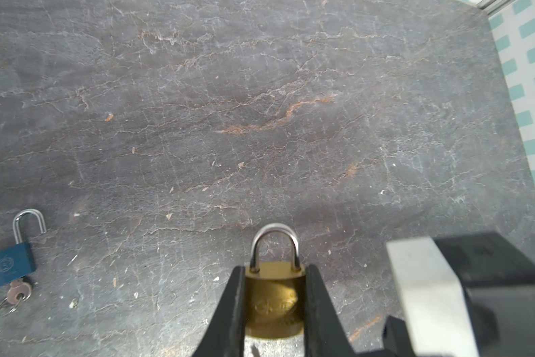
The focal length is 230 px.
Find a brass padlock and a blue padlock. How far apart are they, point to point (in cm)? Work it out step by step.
Brass padlock: at (275, 280), depth ≈ 8.1 cm
Blue padlock: at (9, 264), depth ≈ 17.7 cm
Gap across the image ≈ 21.0 cm
Depth gap = 17.7 − 8.1 = 9.6 cm
Distance = √(gap across the image² + depth gap²) = √(21.0² + 9.6²) = 23.1 cm
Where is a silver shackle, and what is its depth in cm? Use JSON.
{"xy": [34, 212], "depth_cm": 19.0}
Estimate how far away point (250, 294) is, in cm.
8.0
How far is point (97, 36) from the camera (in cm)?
24.4
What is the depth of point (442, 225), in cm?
34.0
